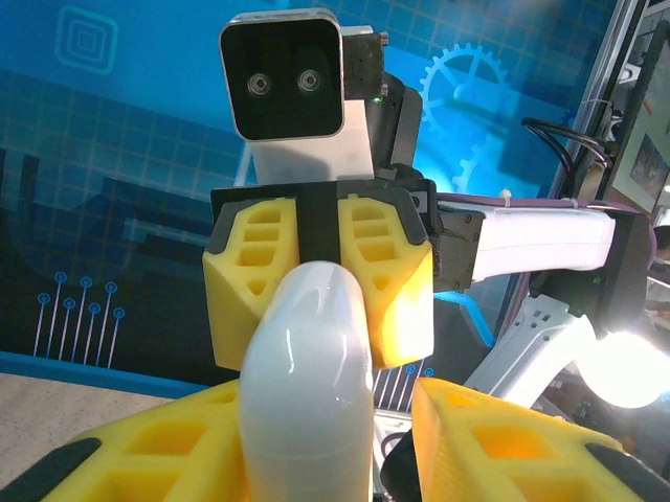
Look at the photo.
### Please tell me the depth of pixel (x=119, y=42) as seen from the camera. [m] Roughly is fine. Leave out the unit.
0.56

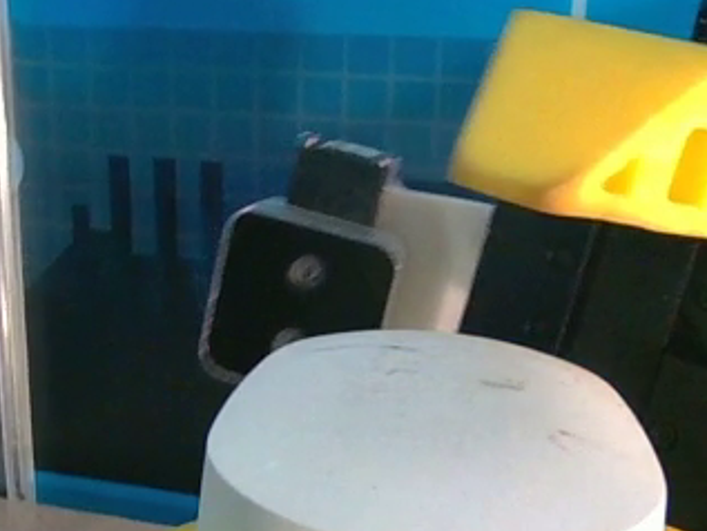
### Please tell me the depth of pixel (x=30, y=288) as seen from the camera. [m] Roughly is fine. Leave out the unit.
0.81

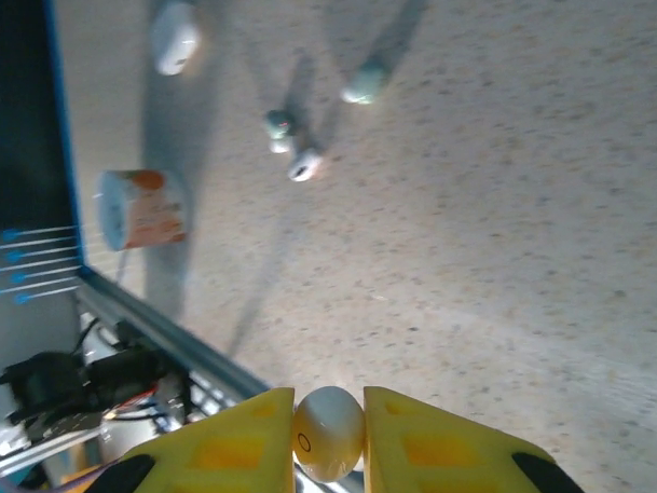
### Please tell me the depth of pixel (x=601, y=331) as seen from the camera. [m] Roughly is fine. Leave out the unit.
0.17

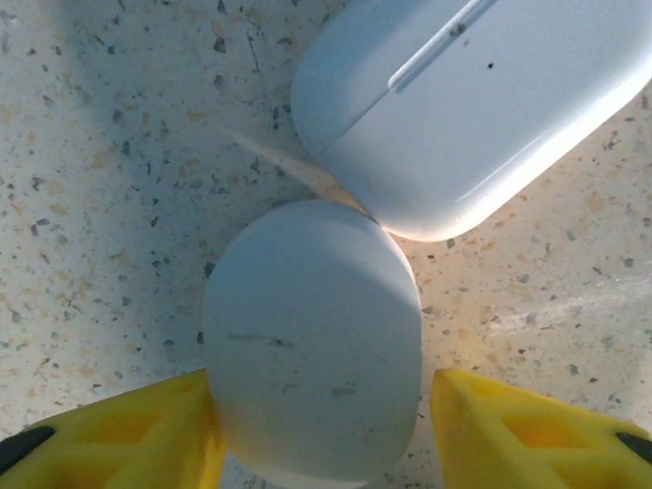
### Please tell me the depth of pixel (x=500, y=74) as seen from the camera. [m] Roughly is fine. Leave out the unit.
0.06

